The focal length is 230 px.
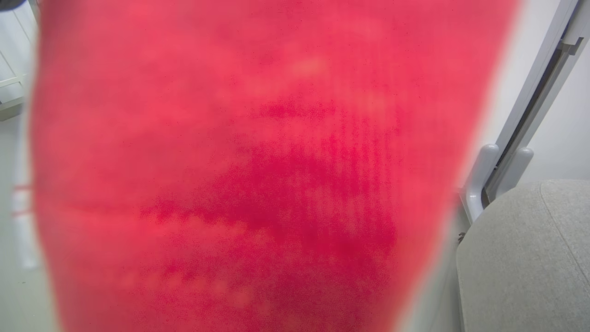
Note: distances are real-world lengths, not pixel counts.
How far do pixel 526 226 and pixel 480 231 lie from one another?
4.08 inches

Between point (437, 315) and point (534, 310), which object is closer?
point (534, 310)

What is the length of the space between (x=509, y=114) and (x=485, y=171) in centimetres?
16.8

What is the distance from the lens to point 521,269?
270 millimetres

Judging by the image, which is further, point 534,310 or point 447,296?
point 447,296

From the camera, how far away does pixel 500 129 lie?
54.1 centimetres

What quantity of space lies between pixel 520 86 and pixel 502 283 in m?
0.448

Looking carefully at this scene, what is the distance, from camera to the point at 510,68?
18.37 inches

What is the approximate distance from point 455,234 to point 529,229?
37.5 cm

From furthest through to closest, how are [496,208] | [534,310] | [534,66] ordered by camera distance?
[534,66], [496,208], [534,310]

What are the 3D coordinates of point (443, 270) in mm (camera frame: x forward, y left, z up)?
(552, -382, -266)

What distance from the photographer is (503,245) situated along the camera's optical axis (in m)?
0.315

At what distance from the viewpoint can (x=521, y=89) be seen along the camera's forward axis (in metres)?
0.478

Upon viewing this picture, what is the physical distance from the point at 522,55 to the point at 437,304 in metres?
0.574

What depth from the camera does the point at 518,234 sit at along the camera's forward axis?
29.8 centimetres

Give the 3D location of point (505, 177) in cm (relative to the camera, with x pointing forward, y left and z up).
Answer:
(59.4, -59.0, -3.4)

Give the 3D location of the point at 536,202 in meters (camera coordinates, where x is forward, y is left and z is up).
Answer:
(0.305, -0.354, -0.054)

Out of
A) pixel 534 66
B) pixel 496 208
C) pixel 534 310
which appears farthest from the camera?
pixel 534 66

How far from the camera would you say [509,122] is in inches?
20.65

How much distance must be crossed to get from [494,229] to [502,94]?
34.7 centimetres

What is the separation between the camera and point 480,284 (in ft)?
1.119

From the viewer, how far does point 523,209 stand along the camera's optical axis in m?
0.314
